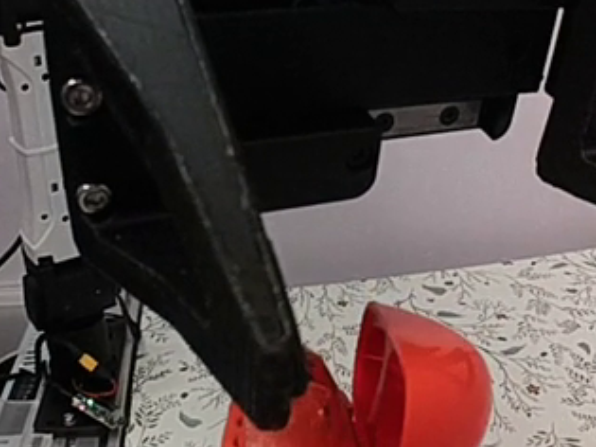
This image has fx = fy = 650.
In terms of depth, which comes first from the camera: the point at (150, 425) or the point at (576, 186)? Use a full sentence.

Comparing the point at (150, 425) with the point at (576, 186), the nearer to the camera is the point at (576, 186).

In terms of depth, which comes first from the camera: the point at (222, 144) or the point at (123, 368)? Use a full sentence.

Comparing the point at (222, 144) with the point at (123, 368), the nearer to the camera is the point at (222, 144).

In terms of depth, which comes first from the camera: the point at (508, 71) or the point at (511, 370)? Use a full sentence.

Comparing the point at (508, 71) with the point at (511, 370), the nearer to the camera is the point at (508, 71).

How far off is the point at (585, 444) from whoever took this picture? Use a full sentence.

In this image, the depth of the point at (585, 444) is roughly 48.6 cm.

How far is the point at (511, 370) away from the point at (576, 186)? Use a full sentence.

The straight-line distance between the point at (511, 370) and the point at (576, 186) is 49.2 cm.

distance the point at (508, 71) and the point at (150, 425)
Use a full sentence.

In the real scene, the point at (508, 71) and the point at (150, 425) are separated by 48.2 cm, point to point.

